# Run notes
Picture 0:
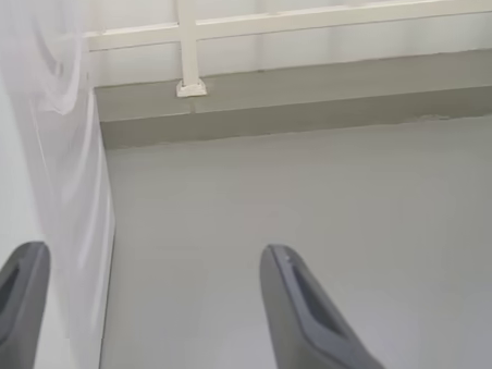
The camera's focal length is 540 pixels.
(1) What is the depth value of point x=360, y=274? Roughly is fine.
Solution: The distance from the camera to point x=360, y=274 comes out to 87 centimetres.
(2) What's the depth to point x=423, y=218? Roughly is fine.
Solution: Point x=423, y=218 lies at roughly 100 centimetres from the camera.
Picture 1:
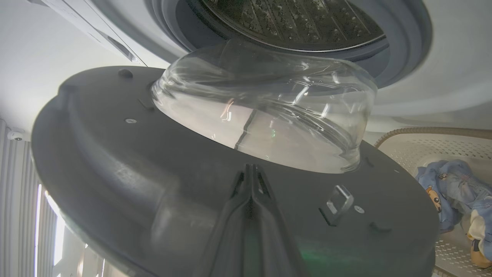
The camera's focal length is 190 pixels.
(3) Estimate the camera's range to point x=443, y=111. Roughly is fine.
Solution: The range from the camera to point x=443, y=111 is 29 centimetres.
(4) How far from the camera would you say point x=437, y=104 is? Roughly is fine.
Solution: From the viewpoint of this photo, point x=437, y=104 is 28 centimetres away.
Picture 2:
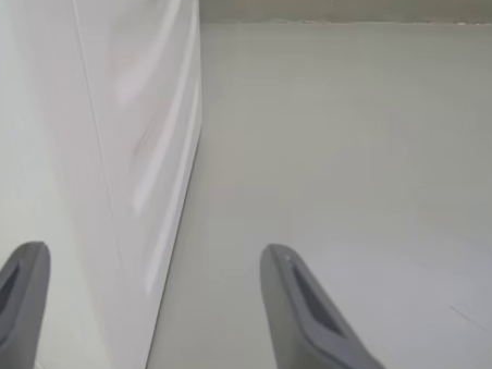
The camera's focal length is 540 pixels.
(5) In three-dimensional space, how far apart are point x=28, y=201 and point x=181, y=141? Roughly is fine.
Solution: Straight-line distance, point x=28, y=201 to point x=181, y=141: 33 centimetres.
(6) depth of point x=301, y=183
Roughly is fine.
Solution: As far as I can tell, point x=301, y=183 is 68 centimetres from the camera.
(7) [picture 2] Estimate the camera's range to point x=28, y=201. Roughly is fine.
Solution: From where the picture was taken, point x=28, y=201 is about 25 centimetres away.
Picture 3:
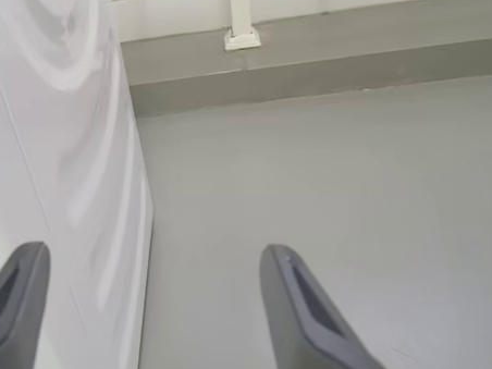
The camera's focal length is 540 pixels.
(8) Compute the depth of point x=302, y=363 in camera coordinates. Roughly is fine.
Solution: Seen from the camera, point x=302, y=363 lies at a depth of 9 centimetres.
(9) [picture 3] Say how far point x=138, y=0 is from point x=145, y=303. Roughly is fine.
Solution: The direct distance between point x=138, y=0 and point x=145, y=303 works out to 77 centimetres.
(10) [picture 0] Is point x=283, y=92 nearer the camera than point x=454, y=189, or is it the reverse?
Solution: Of point x=454, y=189 and point x=283, y=92, the one nearer the lens is point x=454, y=189.
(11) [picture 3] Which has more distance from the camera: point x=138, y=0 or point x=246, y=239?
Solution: Checking point x=246, y=239 against point x=138, y=0, the farther from the camera turns out to be point x=138, y=0.
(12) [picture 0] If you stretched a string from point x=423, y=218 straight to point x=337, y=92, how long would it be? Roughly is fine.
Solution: A straight line from point x=423, y=218 to point x=337, y=92 would be 46 centimetres long.
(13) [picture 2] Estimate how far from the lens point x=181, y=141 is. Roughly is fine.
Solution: Point x=181, y=141 sits 57 centimetres from the camera.
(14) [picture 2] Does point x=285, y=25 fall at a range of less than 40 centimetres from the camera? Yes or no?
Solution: no
